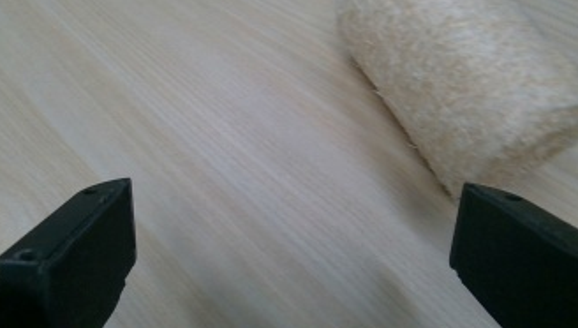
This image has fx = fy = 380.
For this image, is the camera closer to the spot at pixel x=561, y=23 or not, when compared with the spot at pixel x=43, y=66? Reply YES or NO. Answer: NO
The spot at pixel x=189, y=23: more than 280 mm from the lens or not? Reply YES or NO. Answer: NO
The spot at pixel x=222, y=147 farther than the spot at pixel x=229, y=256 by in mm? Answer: 20 mm
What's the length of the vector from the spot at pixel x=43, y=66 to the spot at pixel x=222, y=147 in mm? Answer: 91 mm
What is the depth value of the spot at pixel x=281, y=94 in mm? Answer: 157 mm
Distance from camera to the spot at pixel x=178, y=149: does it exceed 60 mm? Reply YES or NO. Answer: YES
